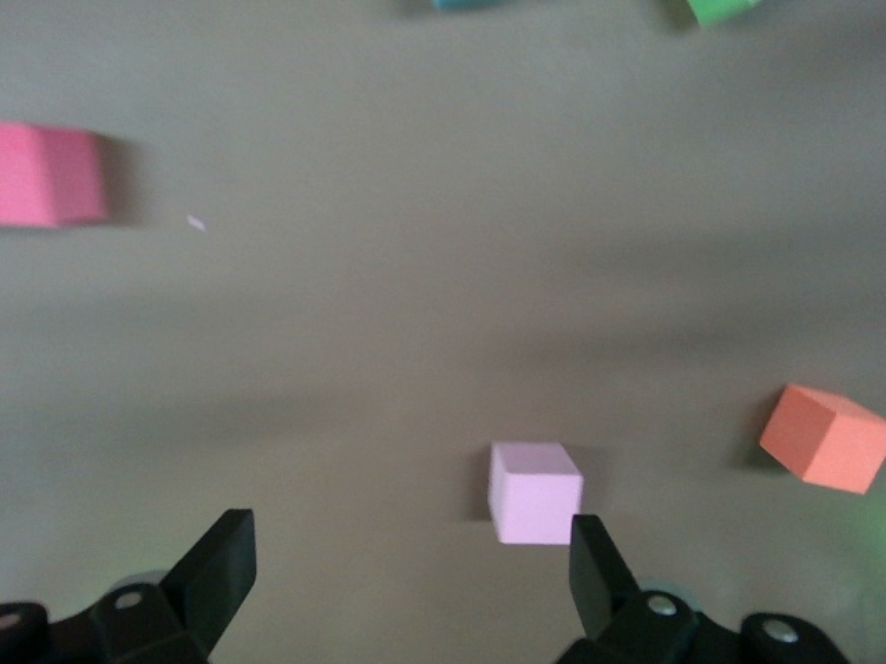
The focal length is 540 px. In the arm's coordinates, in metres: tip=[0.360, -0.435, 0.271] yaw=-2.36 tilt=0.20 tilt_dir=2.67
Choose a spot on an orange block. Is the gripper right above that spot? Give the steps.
Orange block: pixel (827, 436)
Going straight down, the gripper lands at: (411, 322)
Gap right in the picture ≈ 0.319 m
Gap up in the picture ≈ -0.088 m
Picture right, in the arm's axes = (cos(yaw), sin(yaw)) = (cos(-2.36), sin(-2.36)) = (-0.710, -0.704)
Picture up, in the arm's axes = (-sin(yaw), cos(yaw)) = (0.704, -0.710)
Move = gap right · picture right + gap up · picture up = 0.319 · (-0.710, -0.704) + (-0.088) · (0.704, -0.710) = (-0.288, -0.162) m
New position = tip + move = (0.360, -0.435) + (-0.288, -0.162) = (0.072, -0.597) m
Length of the move = √((-0.288)² + (-0.162)²) = 0.330 m
Lined up (within 0.02 m)? 0.330 ≥ 0.02, so no
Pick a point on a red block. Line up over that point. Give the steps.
Red block: pixel (49, 172)
Going straight down, the gripper lands at: (411, 322)
Gap right in the picture ≈ -0.223 m
Gap up in the picture ≈ 0.117 m
Picture right, in the arm's axes = (cos(yaw), sin(yaw)) = (cos(-2.36), sin(-2.36)) = (-0.710, -0.704)
Picture up, in the arm's axes = (-sin(yaw), cos(yaw)) = (0.704, -0.710)
Move = gap right · picture right + gap up · picture up = -0.223 · (-0.710, -0.704) + 0.117 · (0.704, -0.710) = (0.241, 0.074) m
New position = tip + move = (0.360, -0.435) + (0.241, 0.074) = (0.601, -0.361) m
Length of the move = √(0.241² + 0.074²) = 0.252 m
Lined up before moving (within 0.02 m)? 0.252 ≥ 0.02, so no
